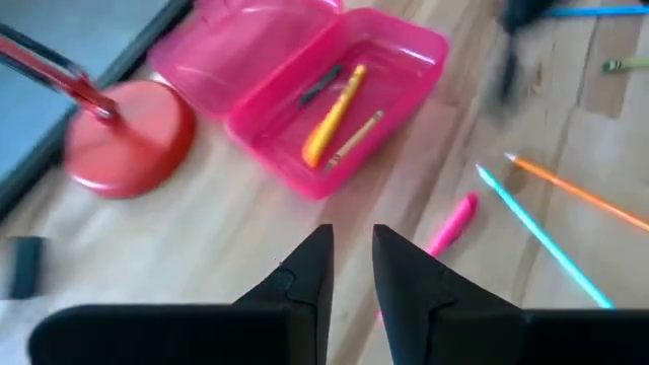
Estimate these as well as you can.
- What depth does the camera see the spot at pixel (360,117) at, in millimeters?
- Approximately 354 millimeters.
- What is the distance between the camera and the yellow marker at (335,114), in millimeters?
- Approximately 351 millimeters.
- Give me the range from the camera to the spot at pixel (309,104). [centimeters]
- Approximately 37.2 centimeters.
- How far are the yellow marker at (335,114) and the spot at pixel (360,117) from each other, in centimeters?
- Approximately 2.8 centimeters.
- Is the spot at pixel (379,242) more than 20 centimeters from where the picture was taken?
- No.
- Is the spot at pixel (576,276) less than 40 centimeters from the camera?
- Yes.
